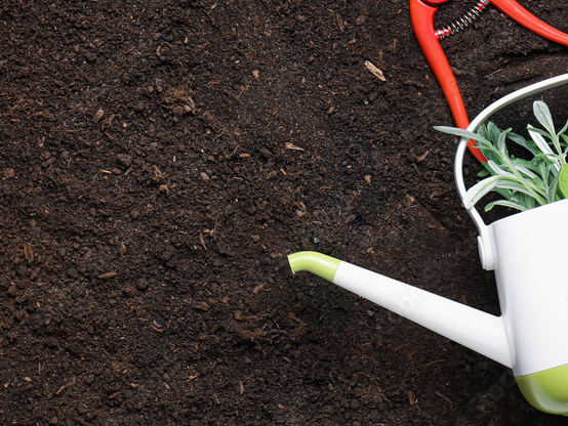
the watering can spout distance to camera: 22 inches
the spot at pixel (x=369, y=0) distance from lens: 26 inches
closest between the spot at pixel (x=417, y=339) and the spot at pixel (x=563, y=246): the spot at pixel (x=563, y=246)
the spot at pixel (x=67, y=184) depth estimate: 25 inches
